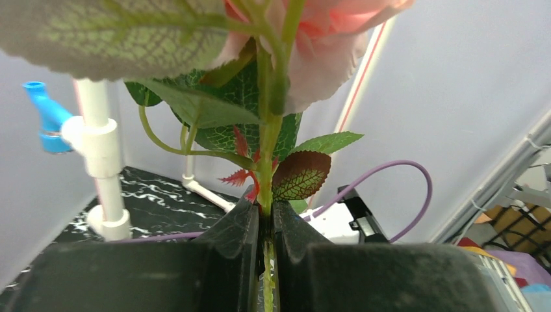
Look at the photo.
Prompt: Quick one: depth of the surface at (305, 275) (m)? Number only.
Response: 0.038

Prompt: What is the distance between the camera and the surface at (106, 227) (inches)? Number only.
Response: 14.4

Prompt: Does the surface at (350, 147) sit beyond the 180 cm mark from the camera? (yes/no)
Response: no

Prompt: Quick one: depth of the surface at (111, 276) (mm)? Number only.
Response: 31

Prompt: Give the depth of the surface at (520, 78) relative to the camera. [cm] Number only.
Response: 60.0

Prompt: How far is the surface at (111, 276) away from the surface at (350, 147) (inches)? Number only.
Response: 30.1

